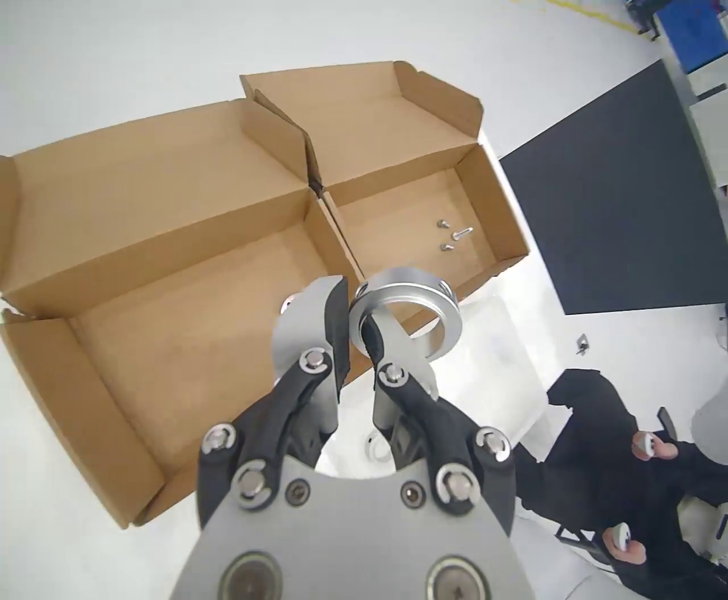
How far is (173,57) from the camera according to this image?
0.973 metres

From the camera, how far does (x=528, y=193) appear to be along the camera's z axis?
42.65 inches

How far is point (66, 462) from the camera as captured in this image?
255 millimetres

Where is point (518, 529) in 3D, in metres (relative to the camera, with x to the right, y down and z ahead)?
(0.284, 0.391, 0.440)

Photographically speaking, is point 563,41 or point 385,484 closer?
point 385,484

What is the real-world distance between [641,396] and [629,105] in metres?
2.597

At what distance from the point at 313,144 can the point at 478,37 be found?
234.0 centimetres

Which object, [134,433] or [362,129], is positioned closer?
[134,433]

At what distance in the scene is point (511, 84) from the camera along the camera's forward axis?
185.0 cm

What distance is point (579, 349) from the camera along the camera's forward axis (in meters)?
1.774

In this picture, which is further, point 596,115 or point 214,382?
point 596,115

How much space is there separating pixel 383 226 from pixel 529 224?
1.010 meters

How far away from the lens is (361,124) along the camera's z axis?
425 millimetres

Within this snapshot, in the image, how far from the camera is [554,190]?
100.1cm

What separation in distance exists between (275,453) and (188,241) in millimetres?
289

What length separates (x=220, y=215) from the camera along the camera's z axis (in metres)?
0.283

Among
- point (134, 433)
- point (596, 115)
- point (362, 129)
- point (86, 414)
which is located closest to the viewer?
point (86, 414)

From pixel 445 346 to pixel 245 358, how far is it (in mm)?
276

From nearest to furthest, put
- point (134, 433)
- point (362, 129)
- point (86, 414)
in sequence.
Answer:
point (86, 414) < point (134, 433) < point (362, 129)

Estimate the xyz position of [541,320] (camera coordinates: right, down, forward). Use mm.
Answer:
(395, 36, 564)

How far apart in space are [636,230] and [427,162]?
35.94 inches

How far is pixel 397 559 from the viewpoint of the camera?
48 millimetres

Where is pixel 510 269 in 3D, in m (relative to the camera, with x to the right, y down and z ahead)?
(0.314, -0.069, 0.540)
